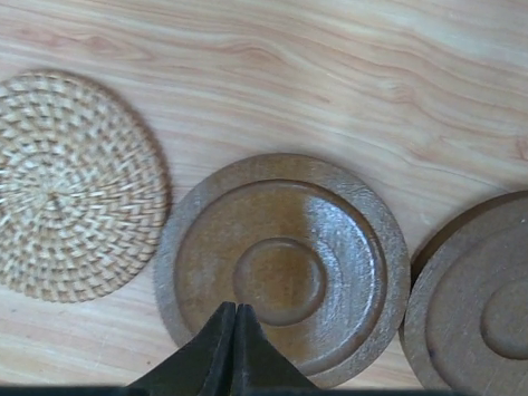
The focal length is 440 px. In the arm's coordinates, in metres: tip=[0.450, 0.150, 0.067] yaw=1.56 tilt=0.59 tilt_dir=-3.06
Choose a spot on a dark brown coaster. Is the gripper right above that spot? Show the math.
Dark brown coaster: at (286, 235)
Spot straight below the gripper: (244, 278)
Gap right in the image ~ 0.018 m
Gap up in the image ~ 0.019 m
Image right, in the arm's axes = (cos(yaw), sin(yaw)) = (cos(1.56), sin(1.56)) = (0.011, 1.000)
Image up, in the arm's axes = (-sin(yaw), cos(yaw)) = (-1.000, 0.011)
Move = gap right * image right + gap up * image up = 0.018 * (0.011, 1.000) + 0.019 * (-1.000, 0.011) = (-0.019, 0.018) m
Goal = tip + move = (0.450, 0.150) + (-0.019, 0.018) = (0.431, 0.168) m
Length of the move = sqrt((-0.019)**2 + 0.018**2) = 0.026 m
Lined up (within 0.02 m)? 0.026 >= 0.02, so no
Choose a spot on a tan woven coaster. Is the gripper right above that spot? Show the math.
Tan woven coaster: at (55, 180)
Spot straight below the gripper: (244, 278)
Gap right in the image ~ -0.080 m
Gap up in the image ~ 0.041 m
Image right, in the arm's axes = (cos(yaw), sin(yaw)) = (cos(1.56), sin(1.56)) = (0.011, 1.000)
Image up, in the arm's axes = (-sin(yaw), cos(yaw)) = (-1.000, 0.011)
Move = gap right * image right + gap up * image up = -0.080 * (0.011, 1.000) + 0.041 * (-1.000, 0.011) = (-0.042, -0.080) m
Goal = tip + move = (0.450, 0.150) + (-0.042, -0.080) = (0.408, 0.070) m
Length of the move = sqrt((-0.042)**2 + (-0.080)**2) = 0.090 m
Lined up (within 0.02 m)? 0.090 >= 0.02, so no
